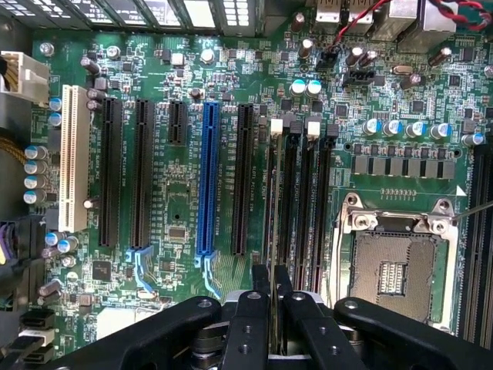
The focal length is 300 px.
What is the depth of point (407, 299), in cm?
18.6
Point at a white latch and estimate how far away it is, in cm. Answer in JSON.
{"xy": [276, 127], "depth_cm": 16.8}
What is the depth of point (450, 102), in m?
0.182
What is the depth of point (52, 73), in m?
0.187
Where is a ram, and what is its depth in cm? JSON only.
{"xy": [271, 231], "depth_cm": 18.6}
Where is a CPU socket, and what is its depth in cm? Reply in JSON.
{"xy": [393, 270], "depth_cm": 18.6}
